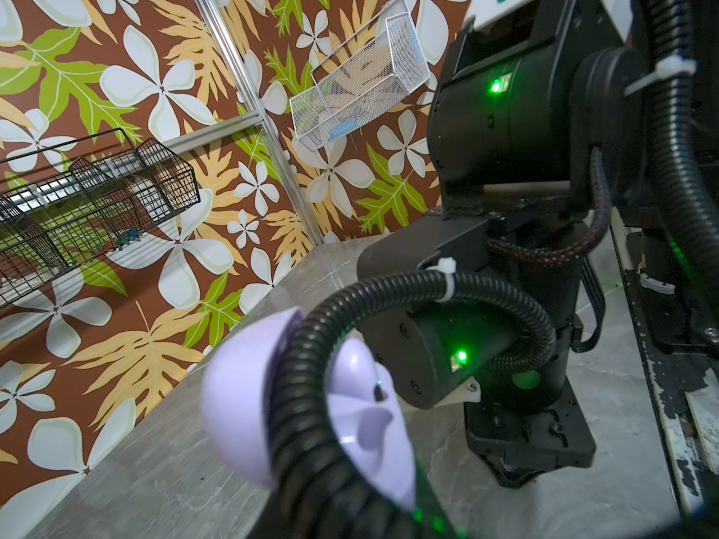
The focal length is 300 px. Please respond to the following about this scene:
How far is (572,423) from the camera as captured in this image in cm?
18.4

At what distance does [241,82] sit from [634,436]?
98.0 centimetres

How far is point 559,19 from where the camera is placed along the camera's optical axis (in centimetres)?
11.7

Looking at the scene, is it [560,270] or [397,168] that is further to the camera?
[397,168]

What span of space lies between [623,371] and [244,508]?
410 millimetres

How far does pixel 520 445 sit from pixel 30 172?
0.736 metres

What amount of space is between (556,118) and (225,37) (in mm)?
915

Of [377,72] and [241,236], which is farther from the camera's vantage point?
[241,236]

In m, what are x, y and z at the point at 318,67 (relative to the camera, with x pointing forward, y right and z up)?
(0.709, -0.096, 0.445)

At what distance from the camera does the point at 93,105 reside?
54.6cm

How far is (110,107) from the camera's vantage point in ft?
1.869

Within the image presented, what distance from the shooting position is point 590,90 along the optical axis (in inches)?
4.41

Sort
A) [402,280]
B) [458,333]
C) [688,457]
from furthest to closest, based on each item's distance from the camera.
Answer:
1. [688,457]
2. [458,333]
3. [402,280]

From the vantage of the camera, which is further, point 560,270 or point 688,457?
point 688,457

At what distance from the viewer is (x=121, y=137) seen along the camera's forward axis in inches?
22.82

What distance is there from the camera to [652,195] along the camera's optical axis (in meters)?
0.117

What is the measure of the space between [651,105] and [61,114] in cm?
76.6

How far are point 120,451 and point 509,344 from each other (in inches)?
25.45

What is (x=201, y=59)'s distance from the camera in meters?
0.729

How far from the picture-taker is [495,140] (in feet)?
0.469

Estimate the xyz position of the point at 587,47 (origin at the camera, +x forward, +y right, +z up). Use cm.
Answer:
(11.8, 8.6, 7.9)

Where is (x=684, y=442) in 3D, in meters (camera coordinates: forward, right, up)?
(0.240, 0.246, -0.123)

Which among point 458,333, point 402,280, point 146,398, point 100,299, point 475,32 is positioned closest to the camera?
point 402,280
